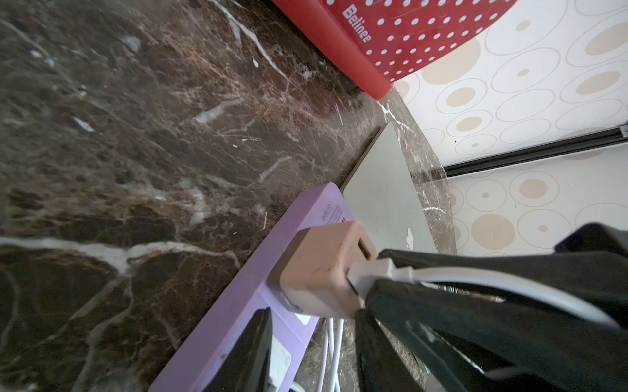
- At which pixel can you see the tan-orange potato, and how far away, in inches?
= no tan-orange potato in this image
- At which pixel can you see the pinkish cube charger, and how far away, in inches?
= 322,268, 3.7 inches
